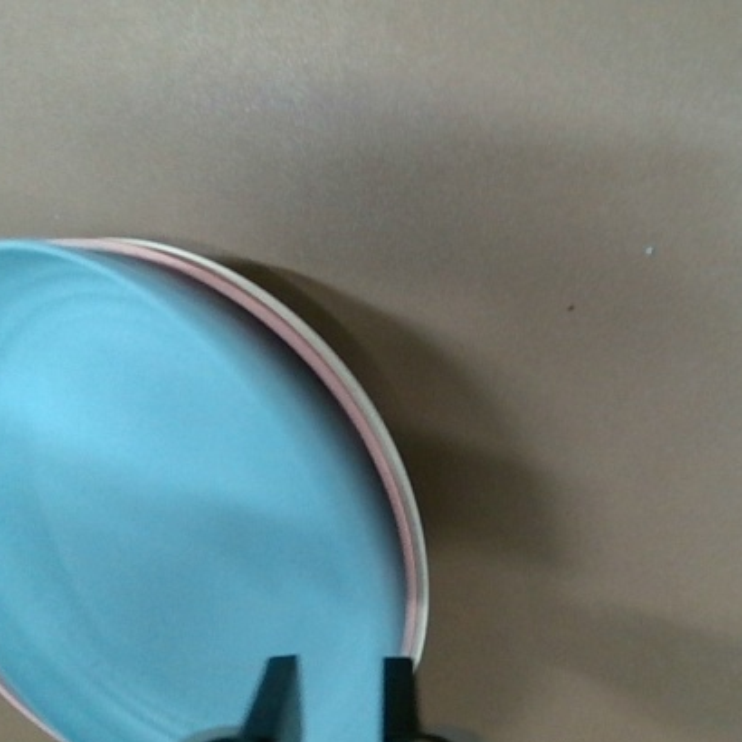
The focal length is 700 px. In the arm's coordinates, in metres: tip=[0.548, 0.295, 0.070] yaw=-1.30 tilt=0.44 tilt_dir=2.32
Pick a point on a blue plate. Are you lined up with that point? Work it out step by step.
Blue plate: at (142, 505)
Going straight down, the gripper lands at: (401, 606)
Offset right in the image ~ -0.098 m
Offset up in the image ~ 0.013 m
Image right, in the arm's axes = (cos(yaw), sin(yaw)) = (cos(-1.30), sin(-1.30)) = (0.267, -0.964)
Image up, in the arm's axes = (-sin(yaw), cos(yaw)) = (0.964, 0.267)
Move = offset right * image right + offset up * image up = -0.098 * (0.267, -0.964) + 0.013 * (0.964, 0.267) = (-0.014, 0.098) m
Goal = tip + move = (0.548, 0.295) + (-0.014, 0.098) = (0.534, 0.393) m
Distance to move = sqrt((-0.014)**2 + 0.098**2) = 0.099 m
Lined up (within 0.02 m)? 0.099 >= 0.02, so no
